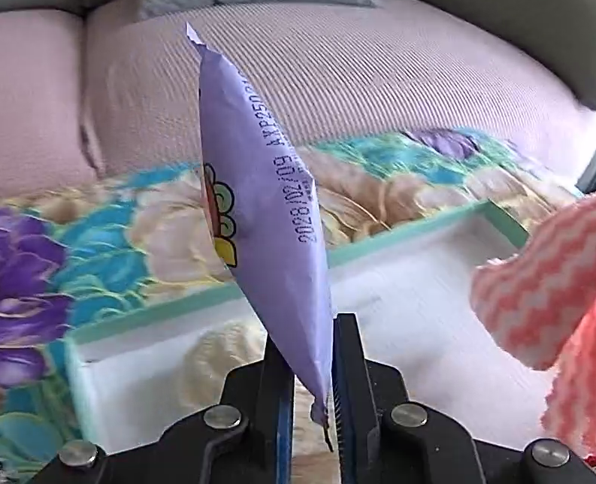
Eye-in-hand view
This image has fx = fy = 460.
Tell me the distance between the surface at (196,400) and the surface at (31,103). 38.6 cm
What depth would a depth sensor at the camera report for the surface at (31,103)? 41.4 cm
I'd like to know the distance between the surface at (374,415) and the surface at (585,173). 94.8 cm
distance from camera to the surface at (186,428)? 7.6 cm
